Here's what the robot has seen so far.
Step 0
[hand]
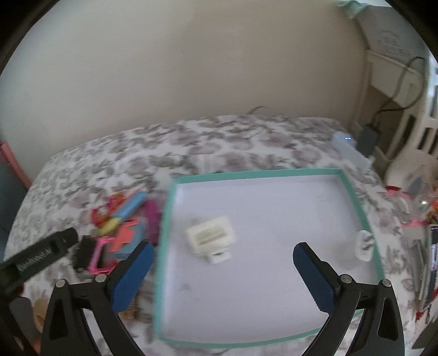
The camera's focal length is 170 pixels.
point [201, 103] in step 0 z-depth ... 442mm
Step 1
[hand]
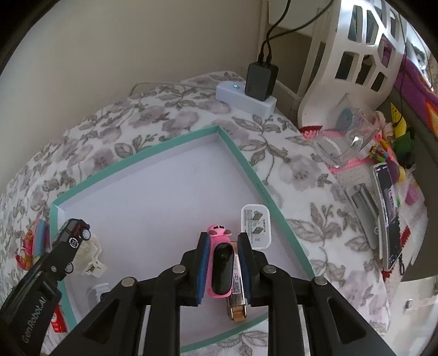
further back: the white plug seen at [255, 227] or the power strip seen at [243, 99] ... the power strip
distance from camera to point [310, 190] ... 215mm
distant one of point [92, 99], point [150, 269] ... point [92, 99]
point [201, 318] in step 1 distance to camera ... 141mm
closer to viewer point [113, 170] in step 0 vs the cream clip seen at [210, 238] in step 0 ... the cream clip seen at [210, 238] in step 0
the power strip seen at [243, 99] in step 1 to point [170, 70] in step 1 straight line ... 242mm
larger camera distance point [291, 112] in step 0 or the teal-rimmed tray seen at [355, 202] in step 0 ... point [291, 112] in step 0
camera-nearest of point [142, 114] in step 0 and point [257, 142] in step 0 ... point [257, 142] in step 0
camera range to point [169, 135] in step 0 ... 406mm
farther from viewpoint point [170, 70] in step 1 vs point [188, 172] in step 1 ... point [170, 70] in step 1
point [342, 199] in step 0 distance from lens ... 239mm
